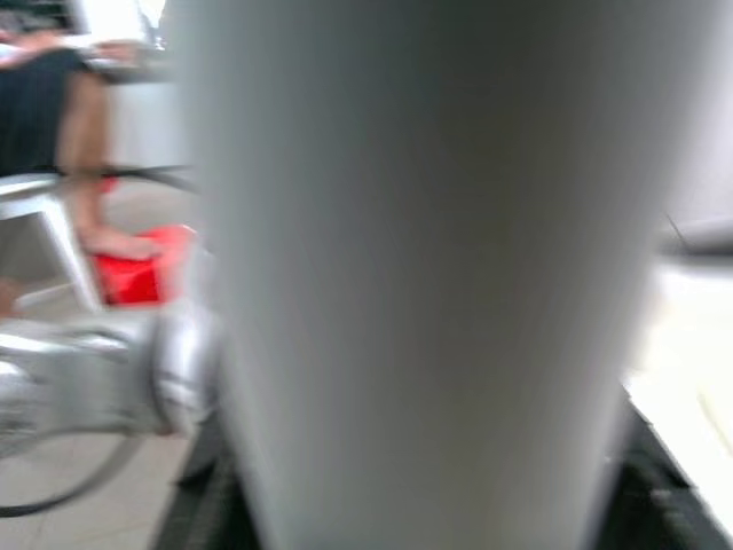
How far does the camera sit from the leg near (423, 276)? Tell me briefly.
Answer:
Maybe 4.7 centimeters.
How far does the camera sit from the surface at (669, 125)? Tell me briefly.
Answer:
Maybe 4.4 centimeters.
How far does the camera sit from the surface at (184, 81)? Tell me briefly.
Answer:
Maybe 4.7 centimeters.
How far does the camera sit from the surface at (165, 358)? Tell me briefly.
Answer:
Maybe 19.5 centimeters.
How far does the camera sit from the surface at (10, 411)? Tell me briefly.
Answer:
Maybe 20.6 centimeters.
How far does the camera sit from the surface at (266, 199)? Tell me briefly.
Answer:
Maybe 4.8 centimeters.
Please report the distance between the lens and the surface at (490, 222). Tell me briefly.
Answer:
Depth: 4.4 centimeters.
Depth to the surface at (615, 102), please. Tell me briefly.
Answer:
About 4.1 centimeters from the camera.
